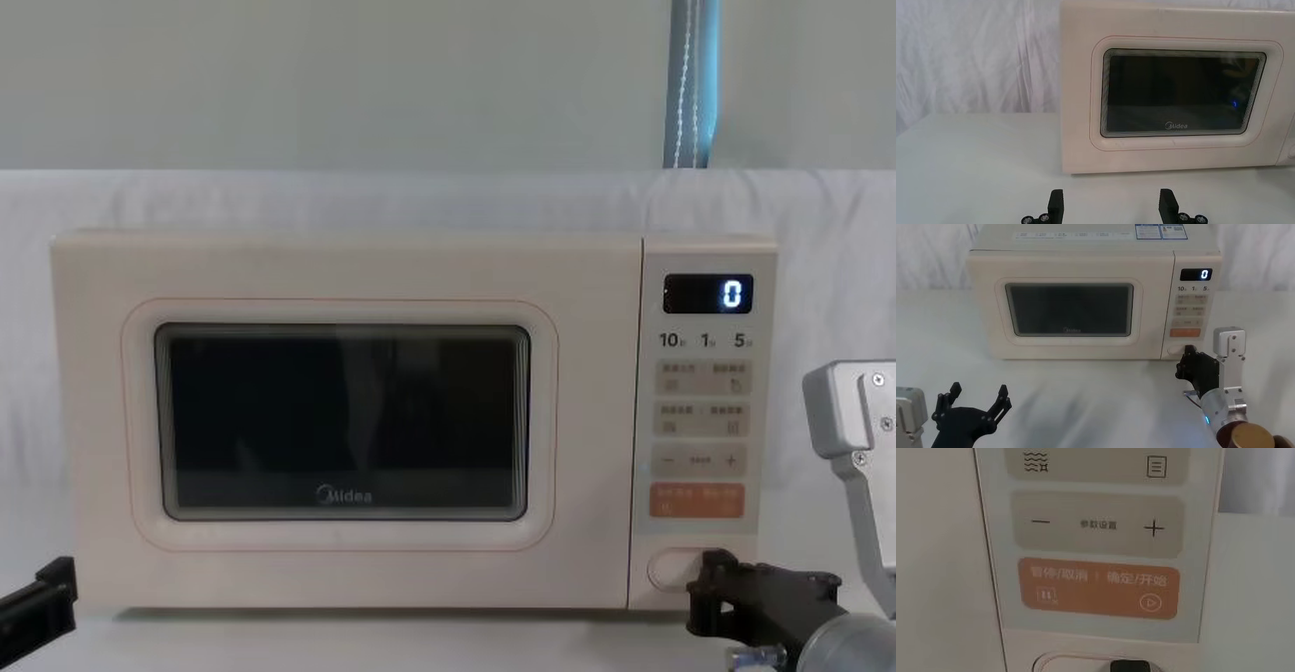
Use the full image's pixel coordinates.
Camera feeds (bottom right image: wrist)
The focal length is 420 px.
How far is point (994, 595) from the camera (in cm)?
16.3
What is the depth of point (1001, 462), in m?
0.137
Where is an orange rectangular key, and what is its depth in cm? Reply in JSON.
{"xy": [1099, 586], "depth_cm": 15.4}
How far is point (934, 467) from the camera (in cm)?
14.2
